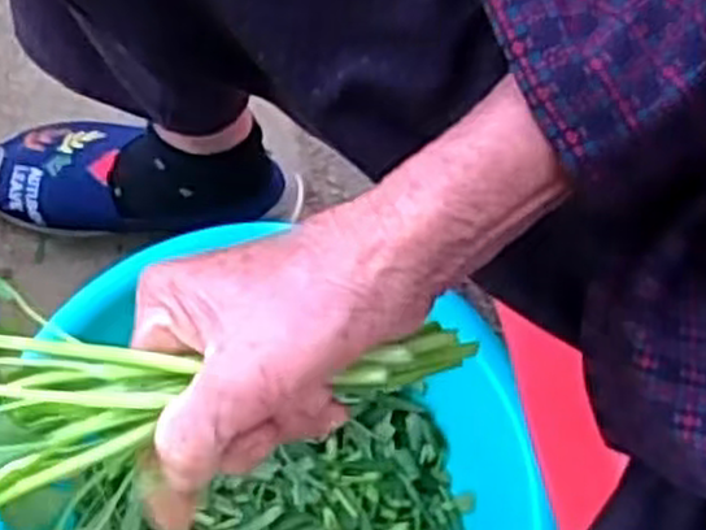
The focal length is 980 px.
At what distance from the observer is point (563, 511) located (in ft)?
1.595

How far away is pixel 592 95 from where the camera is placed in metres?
0.294

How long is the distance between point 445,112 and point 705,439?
14.5 centimetres

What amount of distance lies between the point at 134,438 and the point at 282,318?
0.067m

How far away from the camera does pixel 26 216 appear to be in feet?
2.309

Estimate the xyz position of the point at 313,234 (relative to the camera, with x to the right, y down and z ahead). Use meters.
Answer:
(-0.013, -0.010, 0.304)

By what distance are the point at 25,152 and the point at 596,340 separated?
48.6 centimetres

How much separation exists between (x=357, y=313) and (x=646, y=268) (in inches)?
4.32

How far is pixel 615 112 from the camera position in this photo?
0.295 meters

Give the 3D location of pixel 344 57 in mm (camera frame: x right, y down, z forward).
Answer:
(-3, -76, 356)

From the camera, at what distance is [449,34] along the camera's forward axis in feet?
1.151

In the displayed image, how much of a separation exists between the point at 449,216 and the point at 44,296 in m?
0.489

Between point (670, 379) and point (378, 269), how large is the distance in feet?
0.378

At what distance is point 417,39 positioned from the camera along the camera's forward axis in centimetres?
35.3

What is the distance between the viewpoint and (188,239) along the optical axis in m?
0.614

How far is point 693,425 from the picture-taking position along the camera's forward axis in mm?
333

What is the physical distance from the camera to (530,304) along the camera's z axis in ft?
1.340

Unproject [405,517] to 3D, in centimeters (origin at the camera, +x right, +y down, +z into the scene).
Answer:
(3.5, 17.5, 68.3)
